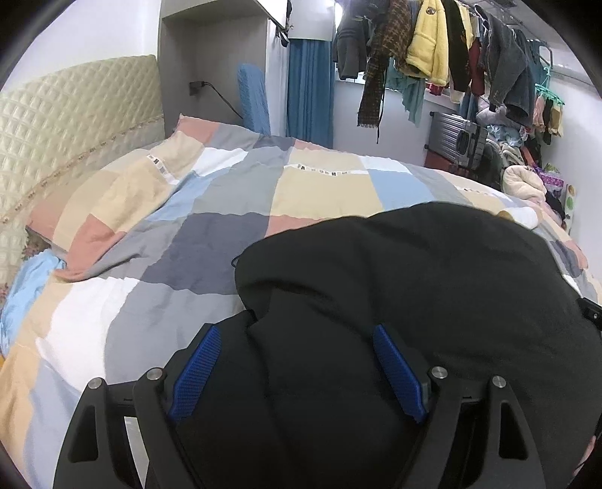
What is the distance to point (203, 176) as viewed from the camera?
1.843 feet

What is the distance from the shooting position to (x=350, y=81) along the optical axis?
1560 millimetres

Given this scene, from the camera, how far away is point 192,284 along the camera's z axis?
0.289 m

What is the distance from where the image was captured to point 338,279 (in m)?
0.166

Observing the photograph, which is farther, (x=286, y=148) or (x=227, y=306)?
(x=286, y=148)

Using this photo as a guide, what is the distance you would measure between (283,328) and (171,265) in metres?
0.249

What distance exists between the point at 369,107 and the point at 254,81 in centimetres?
69.2

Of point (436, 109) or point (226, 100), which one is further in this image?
point (436, 109)

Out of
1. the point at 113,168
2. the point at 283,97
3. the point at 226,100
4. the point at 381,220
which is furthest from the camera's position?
the point at 283,97

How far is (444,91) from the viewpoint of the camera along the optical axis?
4.622 ft

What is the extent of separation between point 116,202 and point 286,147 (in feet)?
1.892

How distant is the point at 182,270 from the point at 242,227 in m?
0.130

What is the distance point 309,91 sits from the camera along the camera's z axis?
1.592 metres

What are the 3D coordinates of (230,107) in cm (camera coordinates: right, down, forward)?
(-40.3, -92.8, 111.1)

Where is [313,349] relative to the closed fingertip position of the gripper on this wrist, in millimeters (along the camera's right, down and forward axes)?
(9, 15, -5)

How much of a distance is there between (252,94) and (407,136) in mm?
1737

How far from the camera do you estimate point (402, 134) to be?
185.6 centimetres

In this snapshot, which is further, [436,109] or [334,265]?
[436,109]

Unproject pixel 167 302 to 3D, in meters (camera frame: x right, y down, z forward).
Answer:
(-0.163, 0.049, 0.256)

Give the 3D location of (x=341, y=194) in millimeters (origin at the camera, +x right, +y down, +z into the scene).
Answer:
(99, -156, 506)

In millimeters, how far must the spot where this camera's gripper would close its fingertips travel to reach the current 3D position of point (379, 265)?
79

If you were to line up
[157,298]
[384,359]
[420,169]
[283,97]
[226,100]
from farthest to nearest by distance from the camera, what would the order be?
1. [283,97]
2. [226,100]
3. [420,169]
4. [157,298]
5. [384,359]

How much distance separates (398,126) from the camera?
1811 millimetres

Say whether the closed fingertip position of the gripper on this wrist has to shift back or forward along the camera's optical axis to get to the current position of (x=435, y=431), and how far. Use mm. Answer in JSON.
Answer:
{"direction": "back", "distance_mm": 89}

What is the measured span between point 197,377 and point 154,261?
0.301 meters

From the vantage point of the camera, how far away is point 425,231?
0.170 m

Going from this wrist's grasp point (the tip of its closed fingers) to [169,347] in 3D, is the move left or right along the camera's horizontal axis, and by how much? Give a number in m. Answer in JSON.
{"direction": "left", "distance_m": 0.135}
